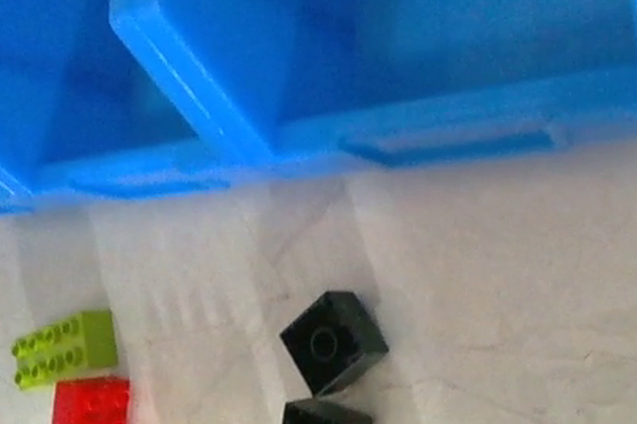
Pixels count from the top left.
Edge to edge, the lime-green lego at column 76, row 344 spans 0.03 m.
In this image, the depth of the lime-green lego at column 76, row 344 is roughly 0.33 m.
